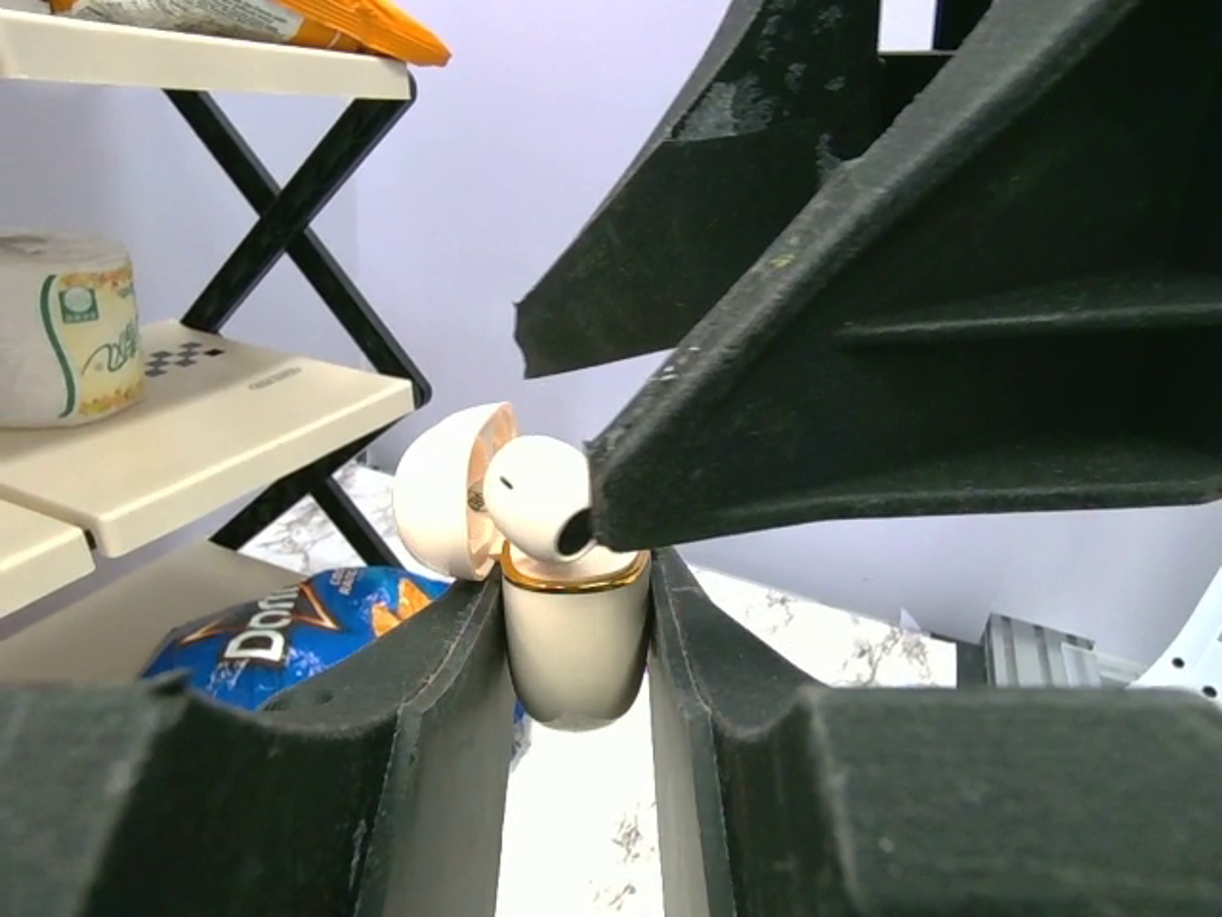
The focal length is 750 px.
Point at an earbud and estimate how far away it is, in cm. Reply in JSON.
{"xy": [537, 482], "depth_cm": 9.8}
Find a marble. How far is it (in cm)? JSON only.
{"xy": [579, 851], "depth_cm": 47.0}
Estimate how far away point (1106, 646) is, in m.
0.696
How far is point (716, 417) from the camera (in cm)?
8.7
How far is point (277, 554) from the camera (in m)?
0.716
